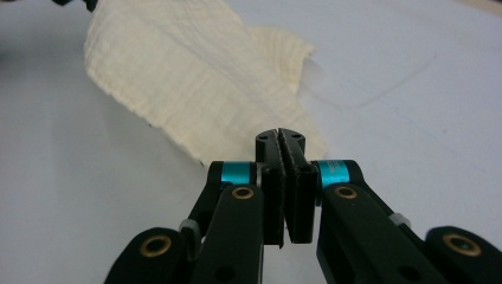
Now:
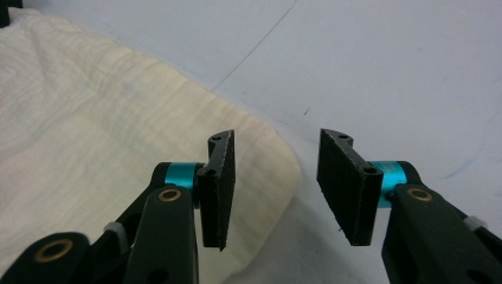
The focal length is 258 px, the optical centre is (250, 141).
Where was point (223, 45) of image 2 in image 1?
[372, 65]
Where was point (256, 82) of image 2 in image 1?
[401, 95]
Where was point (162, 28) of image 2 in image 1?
[322, 43]
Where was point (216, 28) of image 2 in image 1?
[366, 52]
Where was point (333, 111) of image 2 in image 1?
[465, 127]
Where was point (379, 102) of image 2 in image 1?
out of view
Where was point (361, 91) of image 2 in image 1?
[489, 119]
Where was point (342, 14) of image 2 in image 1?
[471, 65]
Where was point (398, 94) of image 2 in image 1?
out of view
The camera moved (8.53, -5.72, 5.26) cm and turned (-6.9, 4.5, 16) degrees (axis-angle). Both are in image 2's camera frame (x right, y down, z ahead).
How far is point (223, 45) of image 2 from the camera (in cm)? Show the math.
Same point in image 1: (372, 65)
Lens distortion: small
Without the rotation = (372, 65) rotated by (6.9, -4.5, -16) degrees = (324, 4)
Parallax in x = 324 − 223 = 101 px
Pixels from centre = 324 − 250 = 74 px
Depth = (focal length × move right − pixels from centre × move ahead) ÷ parallax = (258 × 8.53 − 74 × 5.26) ÷ 101 = (2200.74 − 389.24) ÷ 101 = 1811.5 ÷ 101 = 17.9 cm
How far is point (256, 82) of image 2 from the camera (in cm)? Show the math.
Same point in image 1: (401, 95)
Lens distortion: small
Without the rotation = (401, 95) rotated by (6.9, -4.5, -16) degrees = (358, 27)
Parallax in x = 358 − 256 = 102 px
Pixels from centre = 358 − 250 = 108 px
Depth = (focal length × move right − pixels from centre × move ahead) ÷ parallax = (258 × 8.53 − 108 × 5.26) ÷ 102 = (2200.74 − 568.08) ÷ 102 = 1632.66 ÷ 102 = 16.0 cm
